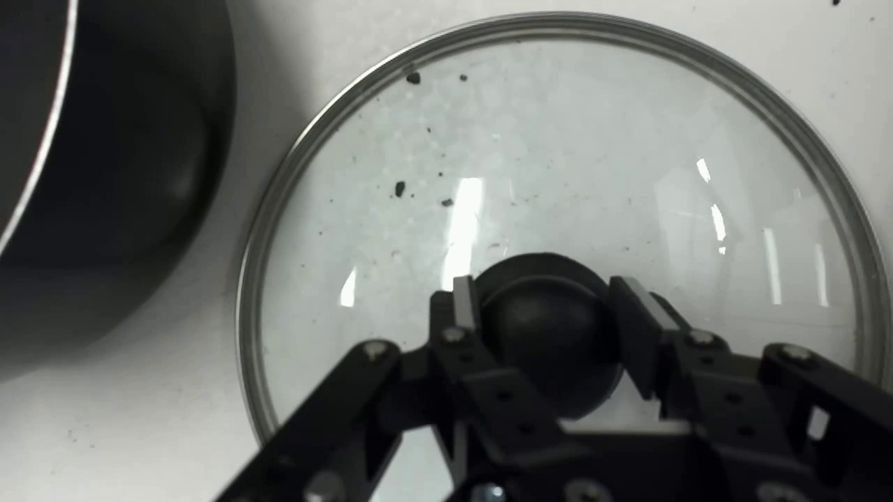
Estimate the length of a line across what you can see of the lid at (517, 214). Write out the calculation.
True span ≈ 24.0 cm
Endpoints: (250, 240), (848, 184)
Span in the image = √((848 − 250)² + (240 − 184)²) = 601 px
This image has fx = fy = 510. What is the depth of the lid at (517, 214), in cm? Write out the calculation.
Distance from the camera = focal length × true span ÷ span in the image = 510 × 24.0 ÷ 601 = 20.4 cm
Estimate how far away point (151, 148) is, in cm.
15.8
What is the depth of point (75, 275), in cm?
15.3
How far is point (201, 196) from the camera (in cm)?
19.6
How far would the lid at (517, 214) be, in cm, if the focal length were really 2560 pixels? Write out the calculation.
Distance from the camera = focal length × true span ÷ span in the image = 2560 × 24.0 ÷ 601 = 102.2 cm
